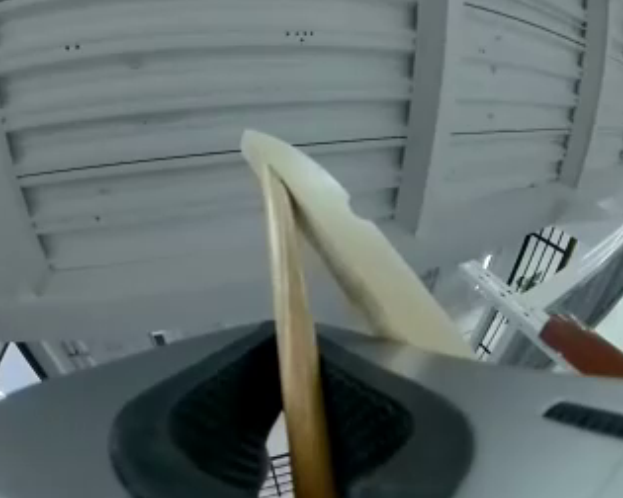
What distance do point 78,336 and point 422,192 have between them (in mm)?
1783

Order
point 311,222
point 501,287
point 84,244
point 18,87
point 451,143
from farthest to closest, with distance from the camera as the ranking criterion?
1. point 451,143
2. point 84,244
3. point 18,87
4. point 501,287
5. point 311,222

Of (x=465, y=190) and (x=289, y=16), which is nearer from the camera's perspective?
(x=289, y=16)

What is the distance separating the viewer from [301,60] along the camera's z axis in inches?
41.84

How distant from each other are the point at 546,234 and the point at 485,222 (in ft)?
9.132

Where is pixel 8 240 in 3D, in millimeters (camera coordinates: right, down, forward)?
(-1255, 31, 901)

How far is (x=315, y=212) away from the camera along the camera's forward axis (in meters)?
0.107

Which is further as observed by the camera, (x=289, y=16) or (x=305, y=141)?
(x=305, y=141)

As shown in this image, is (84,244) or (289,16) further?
(84,244)

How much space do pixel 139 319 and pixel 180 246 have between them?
0.381 metres

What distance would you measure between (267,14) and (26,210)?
1326 mm

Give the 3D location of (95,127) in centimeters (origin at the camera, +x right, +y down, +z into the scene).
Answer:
(-84.1, -44.5, 91.5)

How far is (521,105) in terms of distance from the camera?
5.599ft

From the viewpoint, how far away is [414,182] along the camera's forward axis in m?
1.512

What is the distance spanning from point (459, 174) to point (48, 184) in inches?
87.32

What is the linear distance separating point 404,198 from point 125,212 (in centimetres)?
141.0

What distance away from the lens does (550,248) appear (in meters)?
3.631

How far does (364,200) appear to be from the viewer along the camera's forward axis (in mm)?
1606

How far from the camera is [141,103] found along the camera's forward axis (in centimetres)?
93.5

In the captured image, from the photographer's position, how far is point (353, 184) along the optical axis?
1517mm

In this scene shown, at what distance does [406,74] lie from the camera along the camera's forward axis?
1.274 m

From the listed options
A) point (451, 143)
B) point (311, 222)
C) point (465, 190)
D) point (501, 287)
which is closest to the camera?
point (311, 222)

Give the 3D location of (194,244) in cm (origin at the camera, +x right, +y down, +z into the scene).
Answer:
(-54.8, -1.1, 134.9)
